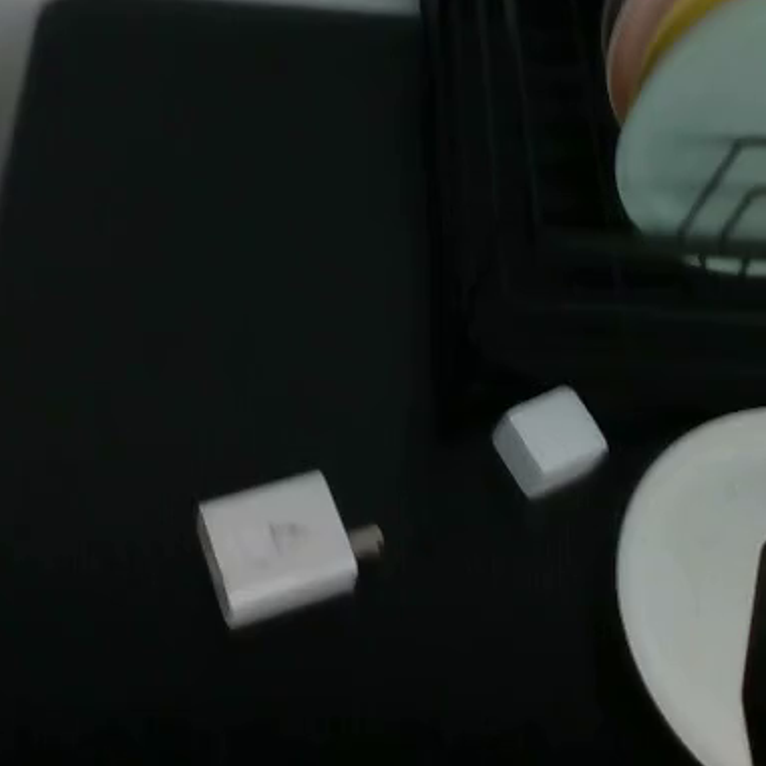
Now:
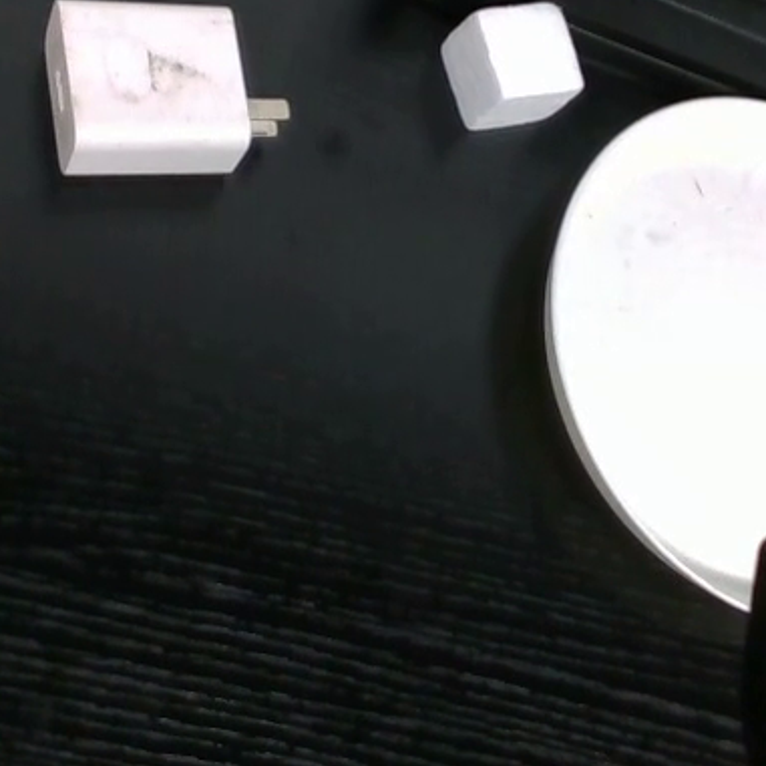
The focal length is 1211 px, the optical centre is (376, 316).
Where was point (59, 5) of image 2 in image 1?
[200, 508]
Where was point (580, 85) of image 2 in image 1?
[603, 443]
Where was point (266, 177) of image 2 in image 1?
[379, 584]
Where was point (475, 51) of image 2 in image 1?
[514, 442]
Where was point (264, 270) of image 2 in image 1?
[392, 660]
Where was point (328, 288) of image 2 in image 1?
[446, 661]
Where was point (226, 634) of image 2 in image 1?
out of view
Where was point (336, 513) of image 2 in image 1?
out of view
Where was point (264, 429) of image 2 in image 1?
out of view
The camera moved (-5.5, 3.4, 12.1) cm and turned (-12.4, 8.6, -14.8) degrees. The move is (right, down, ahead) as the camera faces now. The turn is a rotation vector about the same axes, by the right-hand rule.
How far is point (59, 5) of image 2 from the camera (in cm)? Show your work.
Same point in image 1: (200, 508)
Lens distortion: small
Corrected for the turn = (200, 508) rotated by (12.4, -8.6, 14.8) degrees = (1, 172)
Disparity in y = 172 - 5 = 167 px
Pixels from centre = 172 - 316 = -144 px
Depth = (focal length * move down - pixels from centre * move ahead) / disparity = (1211 * 3.4 - (-144) * 12.1) / 167 = (4117.4 - (-1742.4)) / 167 = 5859.8 / 167 = 35.1 cm
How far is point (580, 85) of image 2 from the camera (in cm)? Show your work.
Same point in image 1: (603, 443)
Lens distortion: small
Corrected for the turn = (603, 443) rotated by (12.4, -8.6, 14.8) degrees = (414, 212)
Disparity in x = 414 - 580 = -166 px
Pixels from centre = 414 - 376 = 38 px
Depth = (focal length * move right - pixels from centre * move ahead) / disparity = (1211 * (-5.5) - 38 * 12.1) / (-166) = (-6660.5 - 459.8) / (-166) = -7120.3 / (-166) = 42.9 cm
